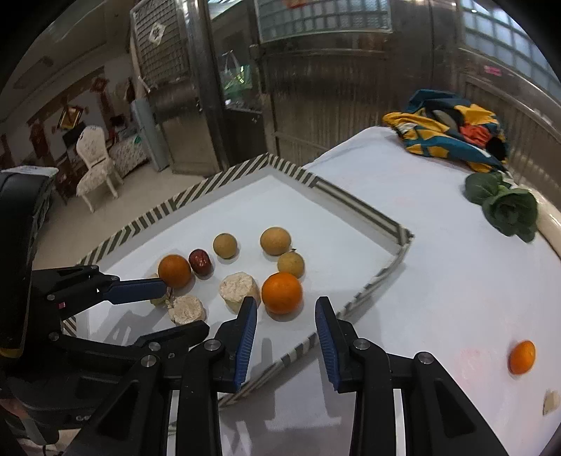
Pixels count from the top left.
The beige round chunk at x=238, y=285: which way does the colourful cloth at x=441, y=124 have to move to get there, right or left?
Left

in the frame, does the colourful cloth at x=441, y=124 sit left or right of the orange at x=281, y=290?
Right

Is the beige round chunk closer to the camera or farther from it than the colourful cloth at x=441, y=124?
Closer

